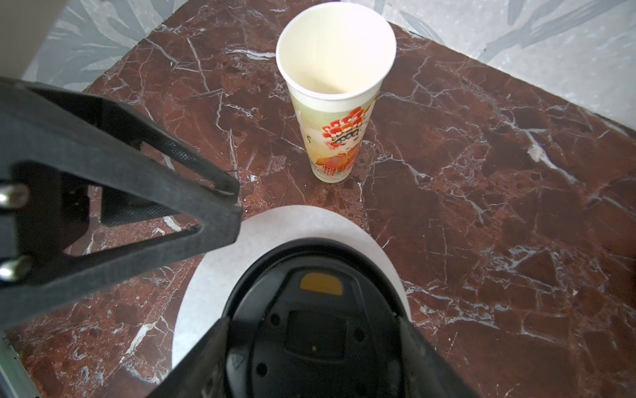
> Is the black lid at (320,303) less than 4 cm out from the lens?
No.
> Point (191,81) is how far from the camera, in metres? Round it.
The camera is 0.40 m from point (191,81).
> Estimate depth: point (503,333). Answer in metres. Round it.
0.25 m from the camera.
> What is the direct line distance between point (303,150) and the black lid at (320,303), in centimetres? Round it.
About 27 cm apart.
